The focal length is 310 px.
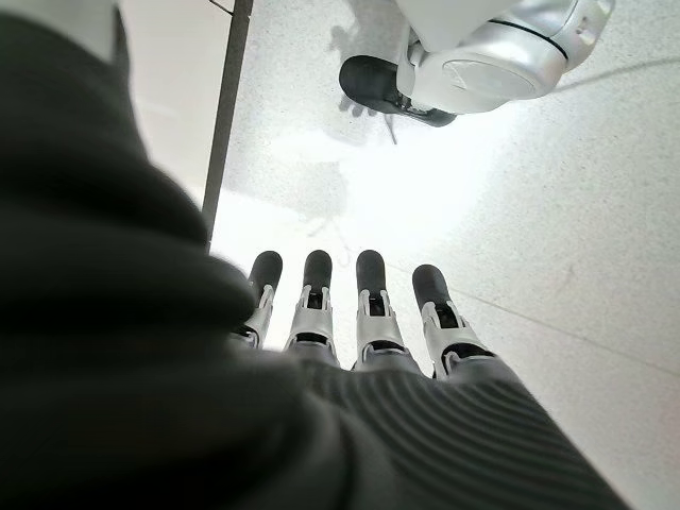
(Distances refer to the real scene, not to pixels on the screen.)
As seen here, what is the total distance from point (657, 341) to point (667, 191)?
0.910 ft

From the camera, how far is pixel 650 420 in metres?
0.591

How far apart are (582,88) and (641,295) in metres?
0.357

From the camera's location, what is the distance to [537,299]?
20.49 inches

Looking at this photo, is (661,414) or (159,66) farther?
(661,414)

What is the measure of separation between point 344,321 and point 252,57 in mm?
444

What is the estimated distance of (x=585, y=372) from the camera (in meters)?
0.563

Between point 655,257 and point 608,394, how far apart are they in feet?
0.899

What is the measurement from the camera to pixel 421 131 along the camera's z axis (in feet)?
1.448

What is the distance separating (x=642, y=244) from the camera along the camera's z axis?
0.478 meters

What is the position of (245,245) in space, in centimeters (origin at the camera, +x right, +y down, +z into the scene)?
(-11.8, -2.3, 55.3)

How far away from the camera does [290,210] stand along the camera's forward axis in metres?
0.516

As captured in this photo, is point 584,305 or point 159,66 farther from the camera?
point 584,305

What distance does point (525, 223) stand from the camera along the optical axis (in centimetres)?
47.9

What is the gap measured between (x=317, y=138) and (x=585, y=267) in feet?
1.557

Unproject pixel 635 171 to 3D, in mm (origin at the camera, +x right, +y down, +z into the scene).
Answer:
(462, -126, 436)

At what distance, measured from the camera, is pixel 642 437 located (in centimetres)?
60.7

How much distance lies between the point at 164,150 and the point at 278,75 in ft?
0.648

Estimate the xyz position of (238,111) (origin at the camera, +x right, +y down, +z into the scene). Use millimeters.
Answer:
(-111, -223, 470)

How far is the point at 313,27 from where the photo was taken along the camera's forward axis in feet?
1.361

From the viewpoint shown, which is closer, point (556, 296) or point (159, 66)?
point (159, 66)
